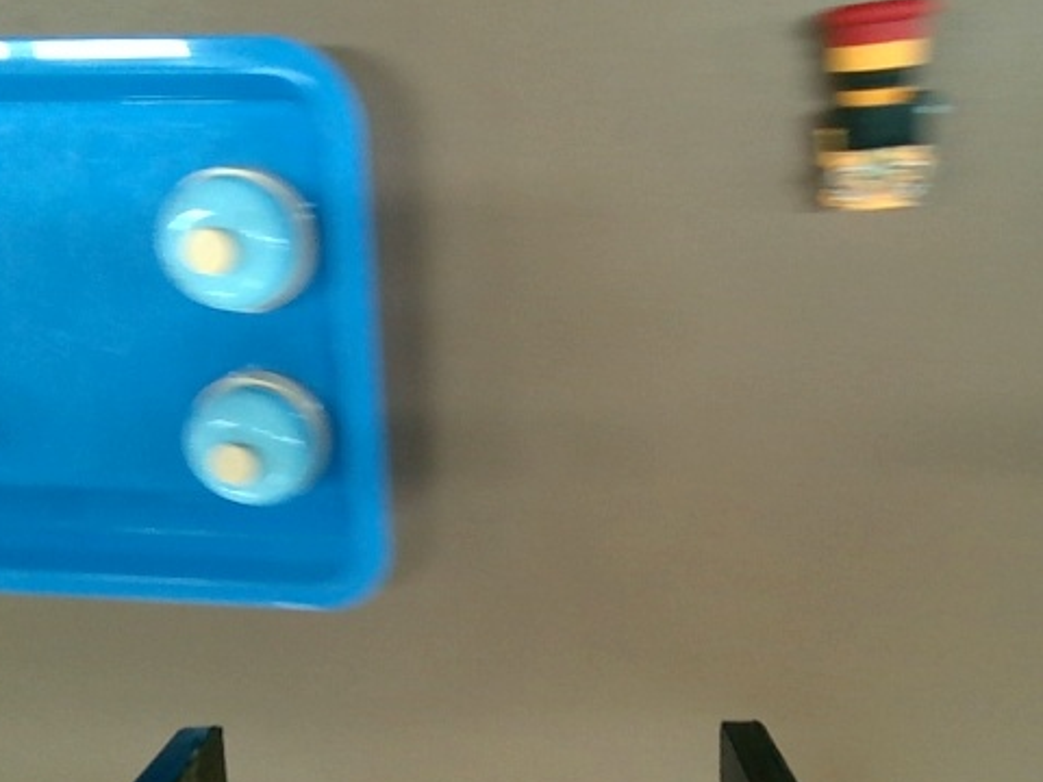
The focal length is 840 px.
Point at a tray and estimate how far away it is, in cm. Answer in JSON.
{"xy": [70, 526], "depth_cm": 44.9}
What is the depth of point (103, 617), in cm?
47.6
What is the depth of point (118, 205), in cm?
38.6
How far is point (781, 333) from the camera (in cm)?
38.3
